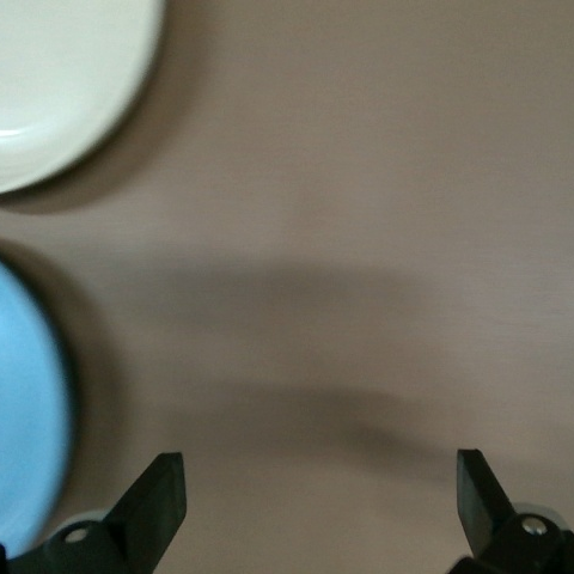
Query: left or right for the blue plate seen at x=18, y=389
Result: Should be left.
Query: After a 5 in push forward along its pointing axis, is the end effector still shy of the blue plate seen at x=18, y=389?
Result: No
